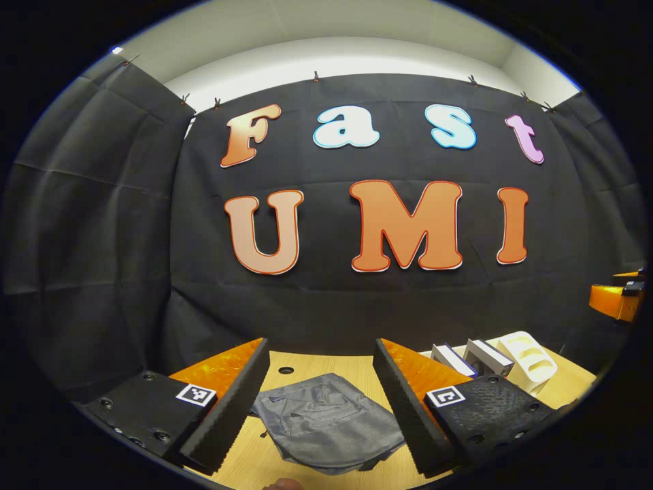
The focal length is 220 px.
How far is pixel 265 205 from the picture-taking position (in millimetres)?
732

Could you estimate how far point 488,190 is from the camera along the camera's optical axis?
602mm

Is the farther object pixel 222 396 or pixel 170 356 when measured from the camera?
pixel 170 356

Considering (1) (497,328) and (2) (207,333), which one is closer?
(1) (497,328)

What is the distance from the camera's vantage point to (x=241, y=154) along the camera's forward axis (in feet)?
2.493

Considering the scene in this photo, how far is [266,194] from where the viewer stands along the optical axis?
0.730 metres

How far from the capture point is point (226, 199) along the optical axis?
0.763 metres

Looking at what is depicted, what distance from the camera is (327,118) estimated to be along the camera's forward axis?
2.279 feet

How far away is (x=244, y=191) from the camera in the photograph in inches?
29.36

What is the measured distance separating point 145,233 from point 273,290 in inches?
24.43

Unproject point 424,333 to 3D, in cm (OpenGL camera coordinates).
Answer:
(36.7, -37.2, -69.0)

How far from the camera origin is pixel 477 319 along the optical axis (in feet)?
2.140

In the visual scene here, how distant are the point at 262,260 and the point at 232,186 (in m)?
0.348

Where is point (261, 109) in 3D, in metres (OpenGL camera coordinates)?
(-0.274, 0.670, -0.739)

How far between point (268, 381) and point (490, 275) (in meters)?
0.893

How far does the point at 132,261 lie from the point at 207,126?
77.6cm

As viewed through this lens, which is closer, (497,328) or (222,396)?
(222,396)

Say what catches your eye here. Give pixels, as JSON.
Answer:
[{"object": "bookshelf", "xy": [529, 367]}, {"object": "grey schoolbag", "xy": [328, 425]}]
